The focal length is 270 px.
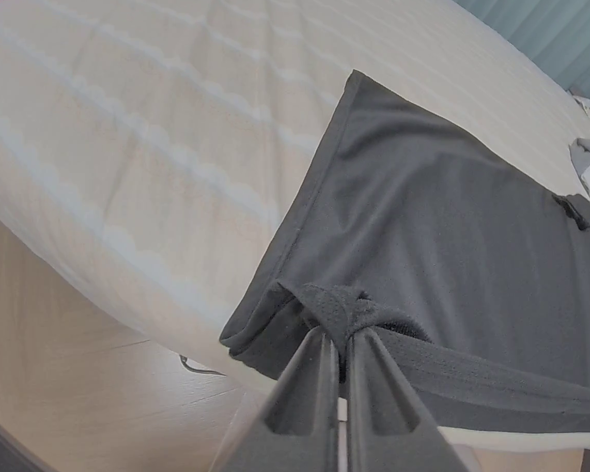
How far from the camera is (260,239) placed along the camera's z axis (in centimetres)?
18.6

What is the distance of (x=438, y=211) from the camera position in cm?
22.3

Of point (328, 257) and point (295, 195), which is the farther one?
point (295, 195)

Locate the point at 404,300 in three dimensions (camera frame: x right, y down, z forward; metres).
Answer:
(0.076, 0.048, 0.180)

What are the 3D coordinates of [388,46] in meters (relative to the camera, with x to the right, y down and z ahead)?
(0.145, -0.307, 0.351)

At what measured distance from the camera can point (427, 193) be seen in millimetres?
229

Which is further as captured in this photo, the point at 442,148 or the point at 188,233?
the point at 442,148

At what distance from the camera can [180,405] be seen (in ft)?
2.204

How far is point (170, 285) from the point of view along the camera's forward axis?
0.542 ft

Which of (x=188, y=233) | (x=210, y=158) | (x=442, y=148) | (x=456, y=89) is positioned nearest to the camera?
(x=188, y=233)

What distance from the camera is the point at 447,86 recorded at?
1.151ft

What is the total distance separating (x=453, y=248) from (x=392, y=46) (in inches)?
14.13

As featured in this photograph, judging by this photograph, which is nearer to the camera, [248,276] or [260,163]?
[248,276]

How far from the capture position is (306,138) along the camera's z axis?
22.9 centimetres

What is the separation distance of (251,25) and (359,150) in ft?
0.752

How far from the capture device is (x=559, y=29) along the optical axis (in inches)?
27.35

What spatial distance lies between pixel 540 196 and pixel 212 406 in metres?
0.863

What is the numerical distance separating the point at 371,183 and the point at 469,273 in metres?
0.119

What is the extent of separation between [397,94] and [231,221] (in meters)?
0.270

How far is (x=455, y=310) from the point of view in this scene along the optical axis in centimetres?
18.8

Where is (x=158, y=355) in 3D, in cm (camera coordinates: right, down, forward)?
(-38.5, 33.7, 70.7)

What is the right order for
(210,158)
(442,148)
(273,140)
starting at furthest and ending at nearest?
(442,148)
(273,140)
(210,158)

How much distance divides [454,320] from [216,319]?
0.173m
